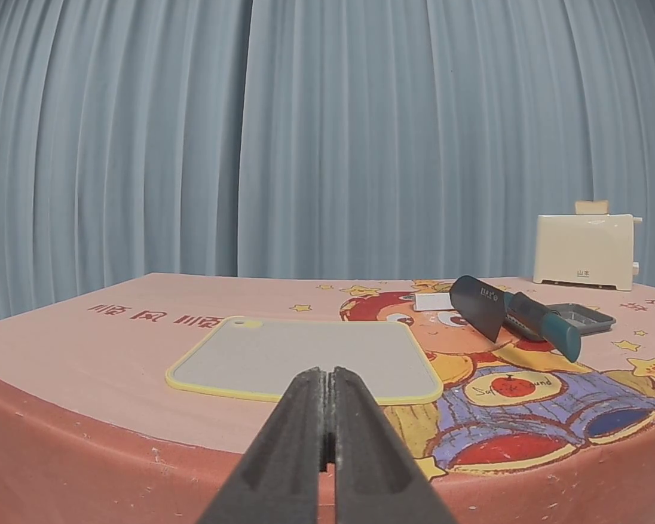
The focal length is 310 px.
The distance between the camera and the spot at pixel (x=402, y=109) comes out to 1.148 m.
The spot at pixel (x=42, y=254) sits 1.297 m from the camera.
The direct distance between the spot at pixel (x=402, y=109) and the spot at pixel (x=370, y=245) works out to 0.569 m.
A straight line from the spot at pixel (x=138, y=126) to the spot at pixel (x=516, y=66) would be 1.739 m long.
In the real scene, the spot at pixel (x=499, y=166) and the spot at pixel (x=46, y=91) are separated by 2.351 m, point to point.
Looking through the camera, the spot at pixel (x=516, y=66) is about 1.088 m away.
